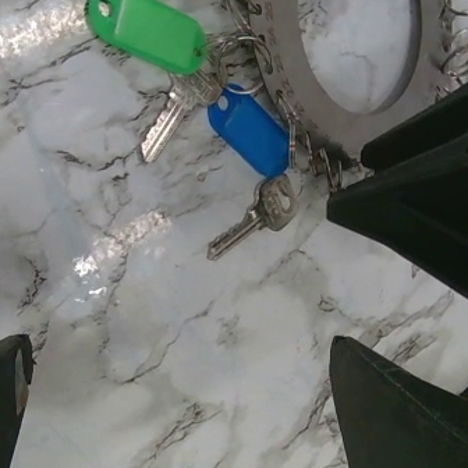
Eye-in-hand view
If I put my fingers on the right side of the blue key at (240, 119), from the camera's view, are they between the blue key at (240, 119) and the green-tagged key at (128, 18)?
no

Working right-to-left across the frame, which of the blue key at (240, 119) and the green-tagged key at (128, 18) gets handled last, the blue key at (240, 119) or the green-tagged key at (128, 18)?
the green-tagged key

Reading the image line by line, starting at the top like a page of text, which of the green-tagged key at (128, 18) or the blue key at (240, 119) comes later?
the blue key

